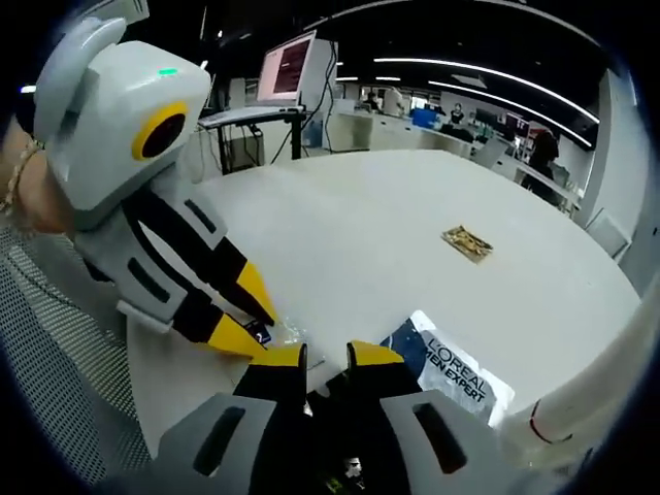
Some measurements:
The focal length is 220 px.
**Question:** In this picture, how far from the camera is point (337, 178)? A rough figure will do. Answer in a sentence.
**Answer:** Point (337, 178) is at a depth of 408 millimetres.

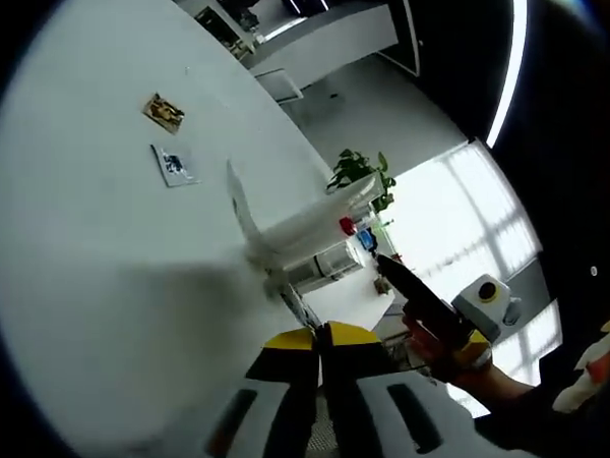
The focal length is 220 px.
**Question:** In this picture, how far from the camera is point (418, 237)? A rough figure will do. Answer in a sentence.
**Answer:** Point (418, 237) is at a depth of 2221 millimetres.

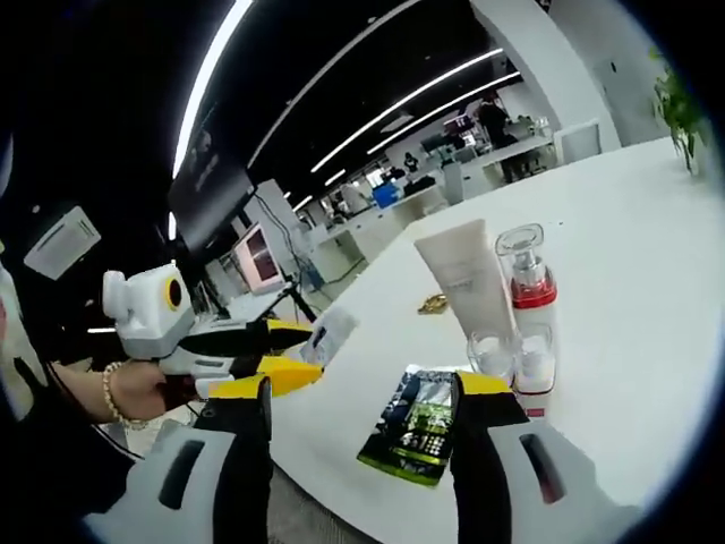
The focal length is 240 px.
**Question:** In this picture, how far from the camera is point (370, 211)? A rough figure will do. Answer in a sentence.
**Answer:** Point (370, 211) is at a depth of 3386 millimetres.

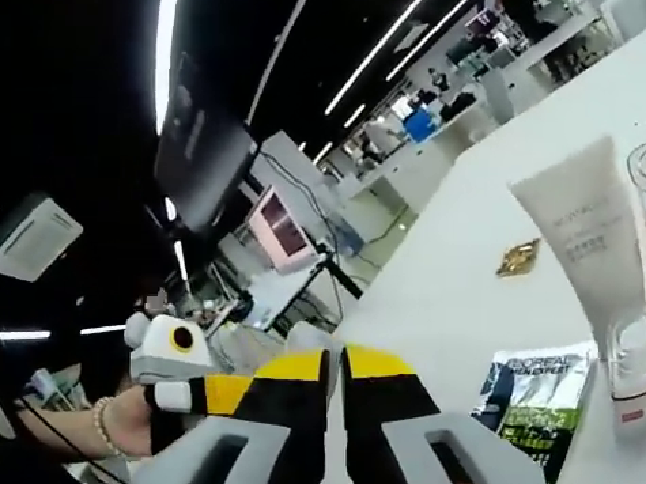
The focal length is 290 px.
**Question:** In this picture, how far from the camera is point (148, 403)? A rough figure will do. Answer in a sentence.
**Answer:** Point (148, 403) is at a depth of 179 millimetres.

